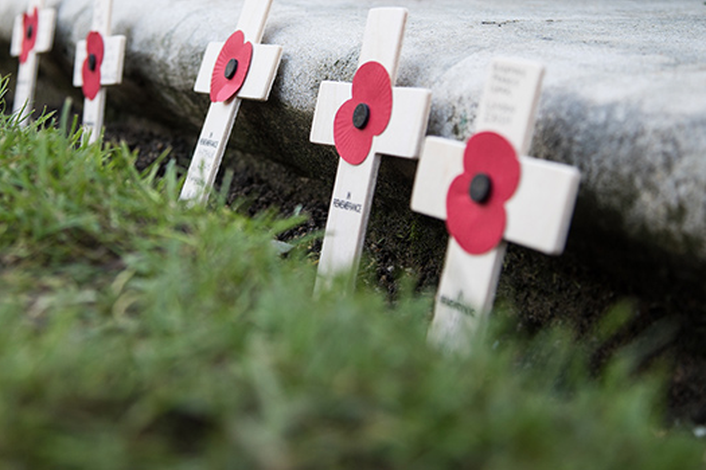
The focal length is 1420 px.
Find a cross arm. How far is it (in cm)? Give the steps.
Location: (522, 208)
Opposite edges: (417, 169), (572, 214)
Apparent size = √((572 − 417)² + (214 − 169)²) = 161 px
Real size ≈ 6.5 cm
Distance = focal length × real size / apparent size = 1420 × 6.5 / 161 = 57.3 cm
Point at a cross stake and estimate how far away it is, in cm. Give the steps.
Location: (491, 199)
Opposite edges: (456, 349), (523, 62)
Apparent size = √((523 − 456)² + (349 − 62)²) = 295 px
Real size ≈ 12.4 cm
Distance = focal length × real size / apparent size = 1420 × 12.4 / 295 = 59.7 cm
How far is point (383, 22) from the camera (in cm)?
67.9
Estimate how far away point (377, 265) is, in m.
0.746
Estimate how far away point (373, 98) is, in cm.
67.6
